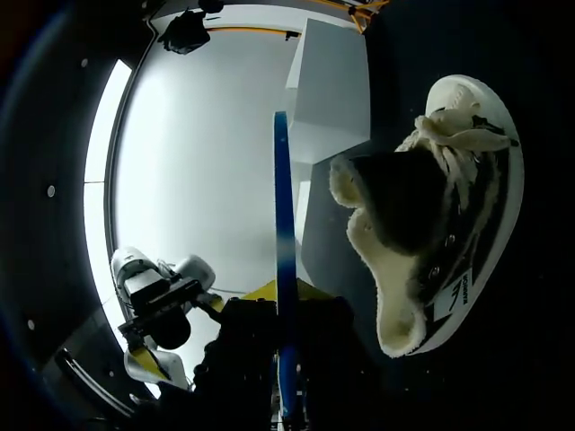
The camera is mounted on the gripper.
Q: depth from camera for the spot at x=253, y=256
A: Depth: 157.1 cm.
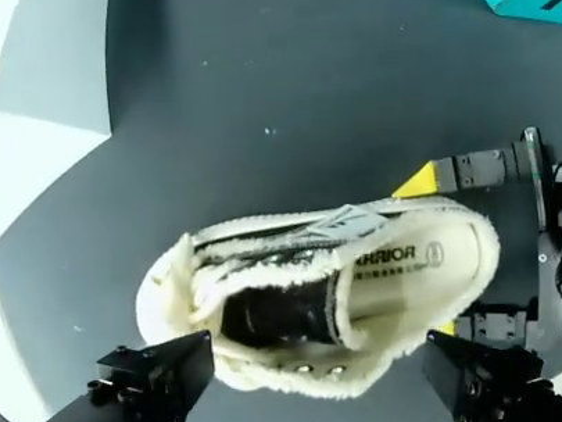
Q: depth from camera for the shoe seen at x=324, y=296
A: Depth: 13.7 cm.
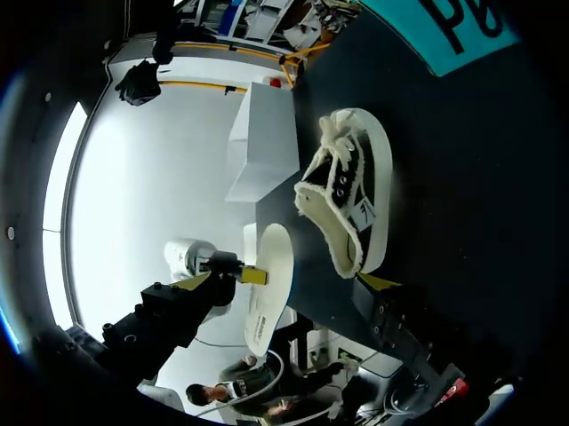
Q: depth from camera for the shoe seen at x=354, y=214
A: Depth: 21.6 cm.
